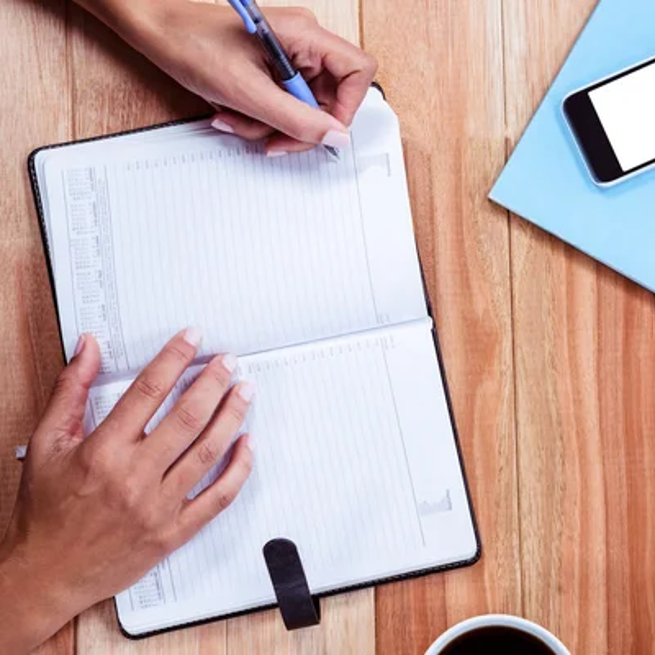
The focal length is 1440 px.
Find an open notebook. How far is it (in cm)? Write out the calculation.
Pixel: (285, 331)
Edges: (162, 130), (383, 577)
Size in pixels = √((383 − 162)² + (577 − 130)²) = 499 px
Actual size ≈ 29.5 cm
Distance from the camera = focal length × actual size ÷ size in pixels = 1440 × 29.5 ÷ 499 = 85.1 cm
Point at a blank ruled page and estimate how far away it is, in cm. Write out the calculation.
Pixel: (326, 480)
Edges: (130, 631), (441, 388)
Size in pixels = √((441 − 130)² + (631 − 388)²) = 395 px
Actual size ≈ 23.2 cm
Distance from the camera = focal length × actual size ÷ size in pixels = 1440 × 23.2 ÷ 395 = 84.6 cm
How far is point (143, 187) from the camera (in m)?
0.86
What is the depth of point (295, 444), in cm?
84.8
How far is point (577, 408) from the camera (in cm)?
87.4
